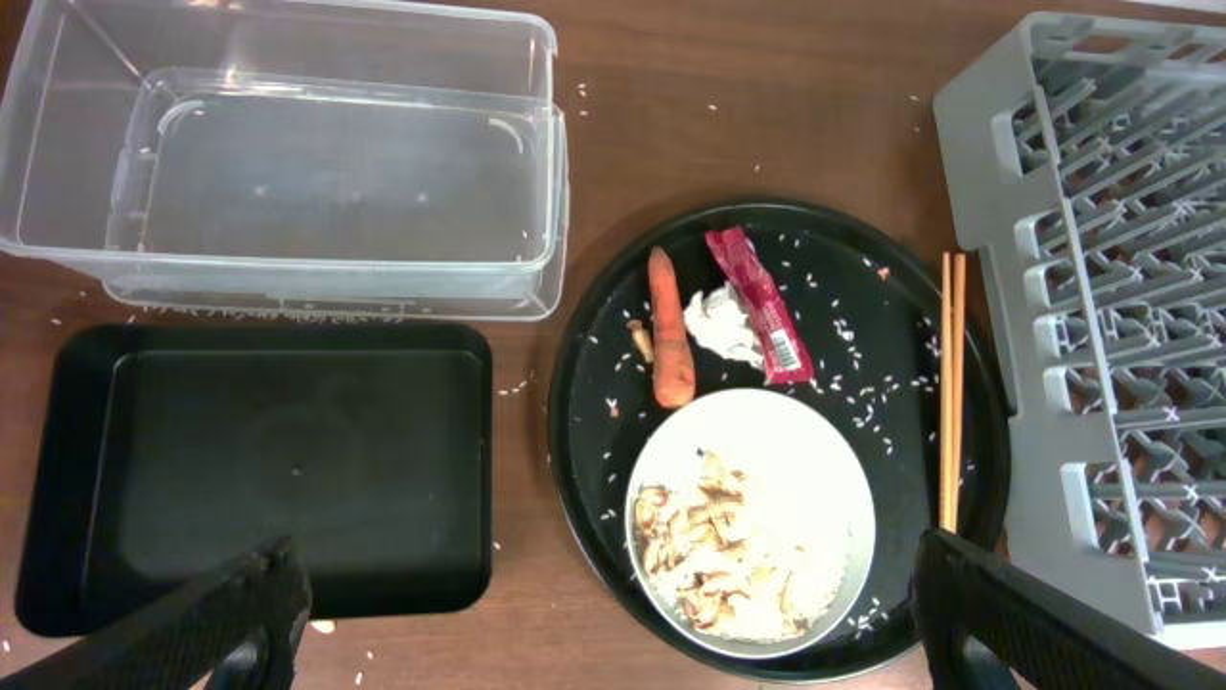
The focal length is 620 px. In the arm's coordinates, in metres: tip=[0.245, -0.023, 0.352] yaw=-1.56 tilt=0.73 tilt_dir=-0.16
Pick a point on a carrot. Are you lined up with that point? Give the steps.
Carrot: at (675, 361)
Spot straight below the gripper: (536, 523)
Error right in the image ≈ 0.095 m
Error up in the image ≈ 0.116 m
Image right, in the arm's axes = (cos(yaw), sin(yaw)) = (cos(-1.56), sin(-1.56)) = (0.011, -1.000)
Image up, in the arm's axes = (-sin(yaw), cos(yaw)) = (1.000, 0.011)
Move = error right * image right + error up * image up = 0.095 * (0.011, -1.000) + 0.116 * (1.000, 0.011) = (0.117, -0.094) m
New position = tip + move = (0.245, -0.023) + (0.117, -0.094) = (0.362, -0.117) m
Distance to move = sqrt(0.117^2 + (-0.094)^2) = 0.150 m
Lined up (within 0.02 m)? 0.150 >= 0.02, so no
